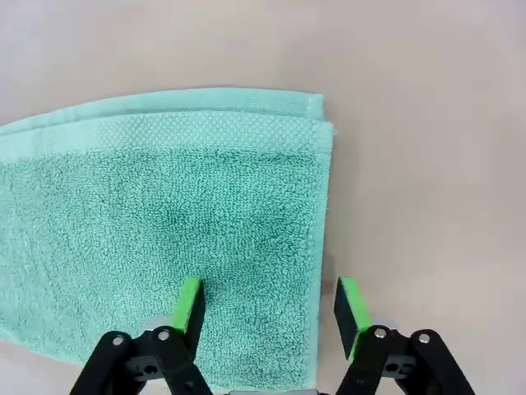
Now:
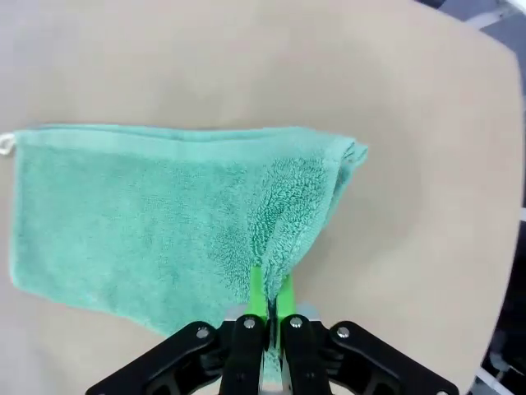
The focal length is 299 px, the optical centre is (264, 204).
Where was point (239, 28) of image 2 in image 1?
out of view
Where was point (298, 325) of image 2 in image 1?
on the gripper
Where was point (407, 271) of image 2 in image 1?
out of view
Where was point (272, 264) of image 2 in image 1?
moved
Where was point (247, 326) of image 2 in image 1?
on the gripper
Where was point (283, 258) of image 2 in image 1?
moved
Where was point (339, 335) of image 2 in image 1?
on the gripper
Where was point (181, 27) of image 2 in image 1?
out of view
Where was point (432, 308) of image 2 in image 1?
out of view
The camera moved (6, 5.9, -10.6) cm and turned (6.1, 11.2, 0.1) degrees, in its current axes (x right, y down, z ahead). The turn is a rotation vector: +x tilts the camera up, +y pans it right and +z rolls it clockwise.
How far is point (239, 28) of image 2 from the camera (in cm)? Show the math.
In image 1: out of view, so can't triangulate
Estimated depth ≈ 24.4 cm
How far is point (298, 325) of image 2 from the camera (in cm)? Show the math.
In image 1: it moves with the camera, so can't triangulate
Estimated depth ≈ 9.8 cm
